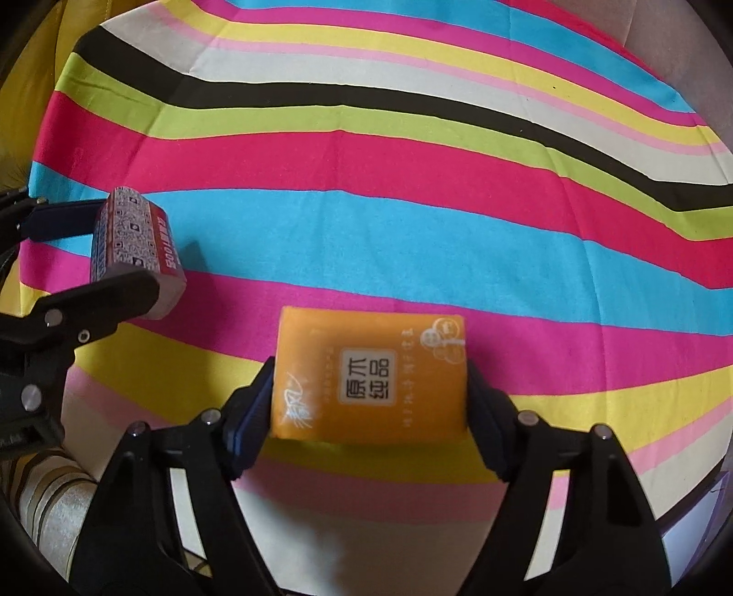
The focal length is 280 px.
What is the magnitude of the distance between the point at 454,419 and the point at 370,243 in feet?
0.318

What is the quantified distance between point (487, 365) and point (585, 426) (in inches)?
3.00

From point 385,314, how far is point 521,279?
90 millimetres

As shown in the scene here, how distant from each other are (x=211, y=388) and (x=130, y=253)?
7.3 cm

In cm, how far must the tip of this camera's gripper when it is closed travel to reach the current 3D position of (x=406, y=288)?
4.0

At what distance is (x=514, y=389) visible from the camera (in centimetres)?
11.7

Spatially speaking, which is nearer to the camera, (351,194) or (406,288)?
(406,288)

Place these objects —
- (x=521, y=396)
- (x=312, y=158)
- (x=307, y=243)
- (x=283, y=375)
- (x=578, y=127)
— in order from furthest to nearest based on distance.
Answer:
(x=578, y=127), (x=312, y=158), (x=307, y=243), (x=521, y=396), (x=283, y=375)

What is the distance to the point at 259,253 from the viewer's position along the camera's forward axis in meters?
0.145

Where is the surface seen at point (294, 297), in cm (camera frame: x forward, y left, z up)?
(13.5, 3.8, -0.6)

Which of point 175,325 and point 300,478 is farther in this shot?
point 175,325

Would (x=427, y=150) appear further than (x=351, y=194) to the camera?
Yes

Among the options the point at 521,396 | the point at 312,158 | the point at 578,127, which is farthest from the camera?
the point at 578,127

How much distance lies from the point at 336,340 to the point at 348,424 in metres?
0.030

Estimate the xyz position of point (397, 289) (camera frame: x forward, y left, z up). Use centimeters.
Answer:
(13.8, -1.3, -0.2)

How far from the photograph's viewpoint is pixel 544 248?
0.152m

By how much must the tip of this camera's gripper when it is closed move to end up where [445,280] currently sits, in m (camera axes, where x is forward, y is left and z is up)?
(0.011, -0.037, 0.039)

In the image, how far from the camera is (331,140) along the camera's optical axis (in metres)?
0.185

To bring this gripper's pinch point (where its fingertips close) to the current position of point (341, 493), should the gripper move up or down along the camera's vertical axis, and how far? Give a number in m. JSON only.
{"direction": "down", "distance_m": 0.054}

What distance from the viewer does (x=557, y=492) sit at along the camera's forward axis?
0.303 ft

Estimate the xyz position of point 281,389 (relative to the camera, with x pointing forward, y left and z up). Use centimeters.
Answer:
(9.0, 3.1, -3.6)

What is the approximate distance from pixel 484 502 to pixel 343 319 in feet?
0.359

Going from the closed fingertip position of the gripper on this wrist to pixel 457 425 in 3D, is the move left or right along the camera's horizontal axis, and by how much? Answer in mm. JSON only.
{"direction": "right", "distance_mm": 29}

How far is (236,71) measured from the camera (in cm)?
22.1

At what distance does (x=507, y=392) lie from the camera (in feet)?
0.383

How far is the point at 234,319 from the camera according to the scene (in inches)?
5.09

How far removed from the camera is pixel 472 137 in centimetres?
19.5
